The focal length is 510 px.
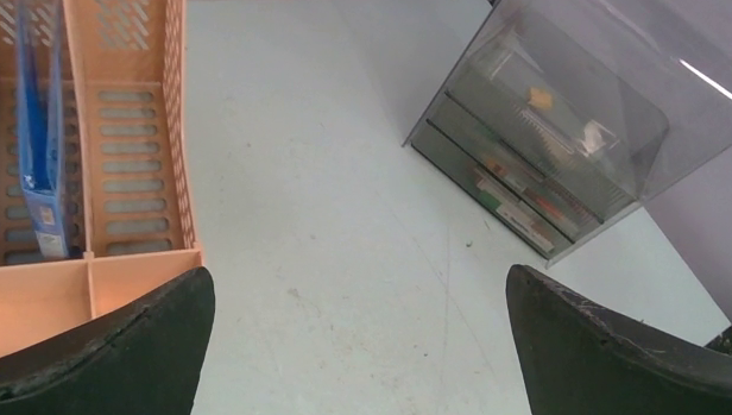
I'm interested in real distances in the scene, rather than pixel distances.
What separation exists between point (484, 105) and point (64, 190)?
429 millimetres

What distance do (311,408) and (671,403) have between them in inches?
17.33

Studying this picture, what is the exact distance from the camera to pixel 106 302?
1.371 ft

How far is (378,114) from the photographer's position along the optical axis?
70.1 centimetres

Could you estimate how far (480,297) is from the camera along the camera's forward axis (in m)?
0.605

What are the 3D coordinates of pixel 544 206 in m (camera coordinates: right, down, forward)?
(0.218, -0.001, 0.623)

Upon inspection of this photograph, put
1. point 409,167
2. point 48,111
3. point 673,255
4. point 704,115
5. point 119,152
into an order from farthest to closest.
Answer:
1. point 673,255
2. point 409,167
3. point 119,152
4. point 704,115
5. point 48,111

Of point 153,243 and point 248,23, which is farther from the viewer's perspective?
point 248,23

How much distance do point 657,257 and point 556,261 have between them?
20.8 cm

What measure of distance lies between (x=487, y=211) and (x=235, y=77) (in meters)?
0.369

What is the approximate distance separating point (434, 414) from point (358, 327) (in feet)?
0.377

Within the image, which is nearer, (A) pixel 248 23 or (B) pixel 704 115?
(B) pixel 704 115

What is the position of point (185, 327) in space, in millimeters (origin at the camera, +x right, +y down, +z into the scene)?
(-44, 30, 125)

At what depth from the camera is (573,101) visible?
527mm

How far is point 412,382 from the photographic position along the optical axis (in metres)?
0.519

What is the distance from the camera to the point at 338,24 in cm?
77.2

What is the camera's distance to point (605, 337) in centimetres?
8.9

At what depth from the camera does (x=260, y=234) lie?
1.782 ft

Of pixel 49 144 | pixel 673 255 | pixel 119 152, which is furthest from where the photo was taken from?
pixel 673 255

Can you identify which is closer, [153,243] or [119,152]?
[153,243]

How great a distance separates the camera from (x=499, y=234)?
0.670m

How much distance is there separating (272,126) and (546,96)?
0.316m

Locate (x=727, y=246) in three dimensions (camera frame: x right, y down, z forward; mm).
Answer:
(555, 60, 779)
